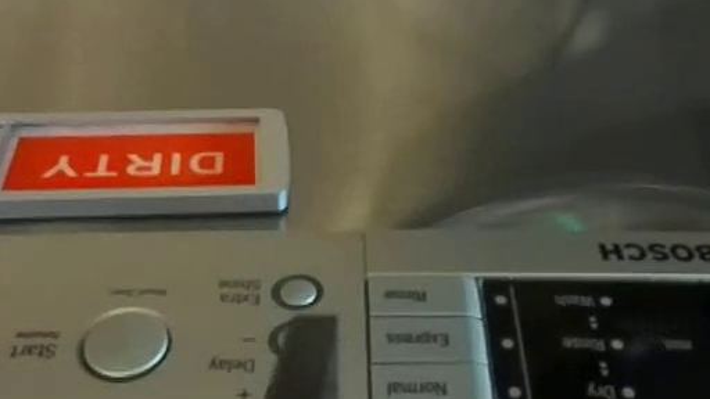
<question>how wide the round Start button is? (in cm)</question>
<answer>2.1cm</answer>
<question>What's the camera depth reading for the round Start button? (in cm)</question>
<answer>24.3cm</answer>
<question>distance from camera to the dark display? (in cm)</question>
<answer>25.8cm</answer>
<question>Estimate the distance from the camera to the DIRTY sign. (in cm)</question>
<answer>31.1cm</answer>
